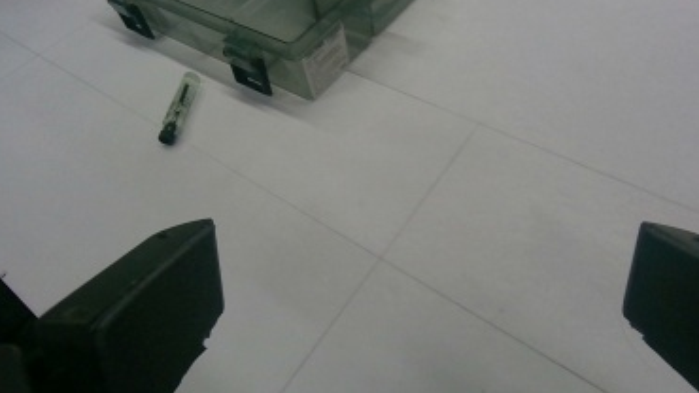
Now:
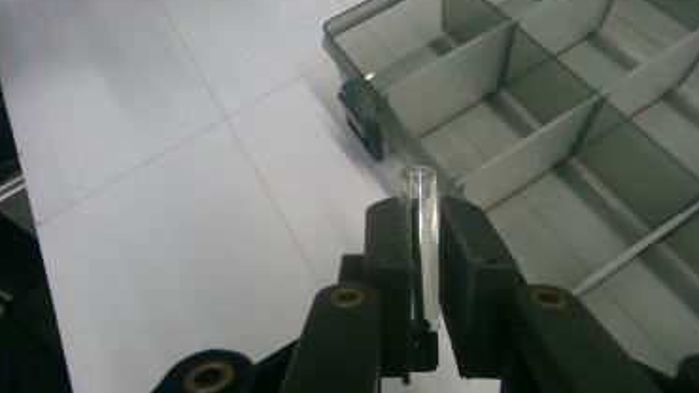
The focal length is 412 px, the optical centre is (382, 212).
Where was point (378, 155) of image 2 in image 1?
[149, 33]
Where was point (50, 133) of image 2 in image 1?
out of view
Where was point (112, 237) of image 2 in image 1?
out of view
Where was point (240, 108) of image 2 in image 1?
[49, 47]
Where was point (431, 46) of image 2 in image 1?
out of view
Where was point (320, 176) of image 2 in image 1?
[116, 61]
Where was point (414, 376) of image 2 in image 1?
[194, 124]
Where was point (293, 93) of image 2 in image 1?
[88, 29]
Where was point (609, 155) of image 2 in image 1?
out of view
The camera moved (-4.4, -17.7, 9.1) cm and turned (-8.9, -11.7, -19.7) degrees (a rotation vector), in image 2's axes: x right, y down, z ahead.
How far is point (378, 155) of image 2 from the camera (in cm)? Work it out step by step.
In image 1: (149, 33)
Lens distortion: small
With the camera's turn undone = (149, 33) rotated by (8.9, 11.7, 19.7) degrees = (316, -88)
Disparity in y = -88 − 155 = -243 px
Pixels from centre = -88 − 212 = -300 px
Depth = (focal length × move down − pixels from centre × move ahead) / disparity = (412 × (-17.7) − (-300) × 9.1) / (-243) = (-7292.4 − (-2730)) / (-243) = -4562.4 / (-243) = 18.8 cm
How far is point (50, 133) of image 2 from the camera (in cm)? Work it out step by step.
In image 1: out of view, so can't triangulate
Estimated depth ≈ 22.7 cm
